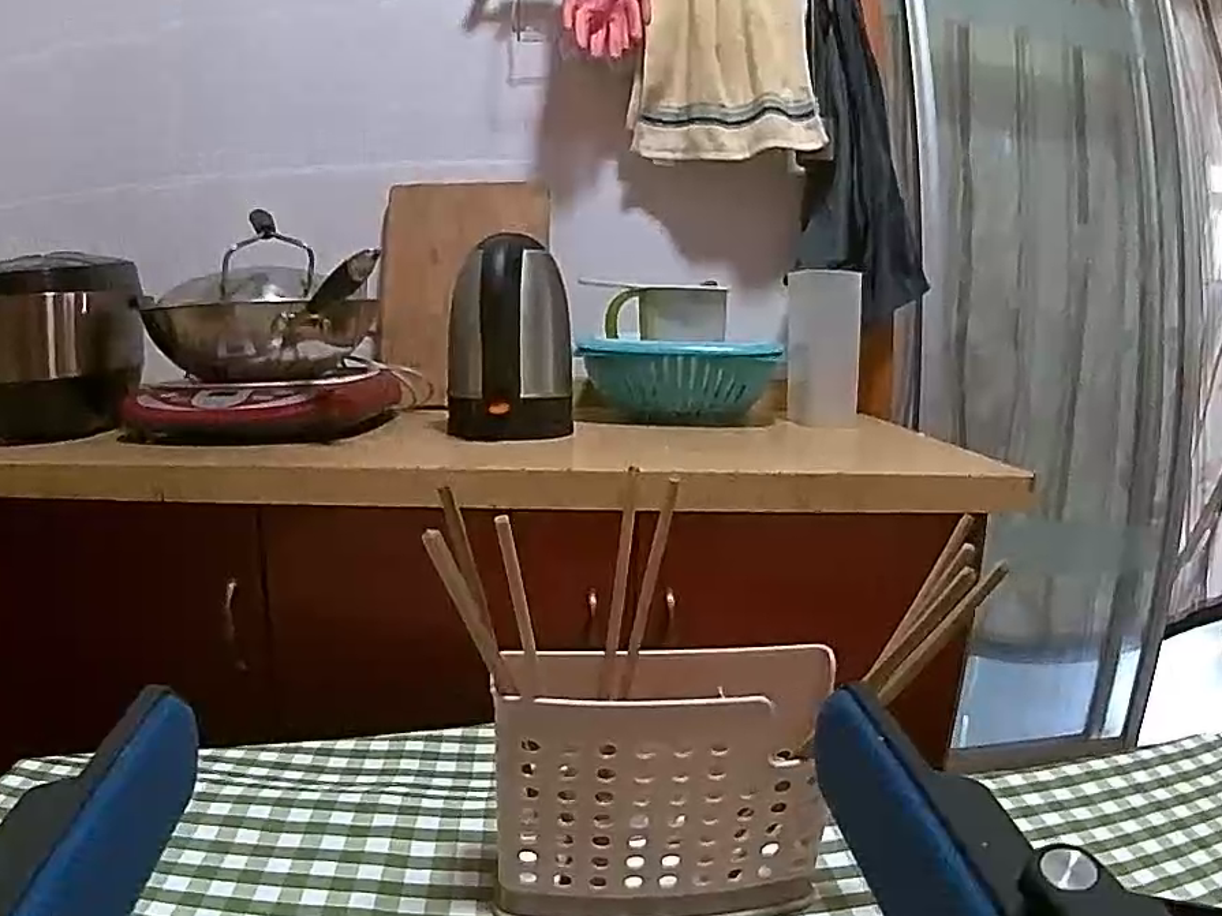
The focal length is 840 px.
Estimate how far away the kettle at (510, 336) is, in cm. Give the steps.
Actual size ≈ 14.0 cm
Opposite edges: (449, 336), (570, 336)
Apparent size = 570 - 449 = 121 px
Distance = focal length × actual size / apparent size = 840 × 14.0 / 121 = 97.2 cm
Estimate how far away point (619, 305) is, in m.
1.105
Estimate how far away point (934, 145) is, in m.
1.305
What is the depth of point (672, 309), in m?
1.117
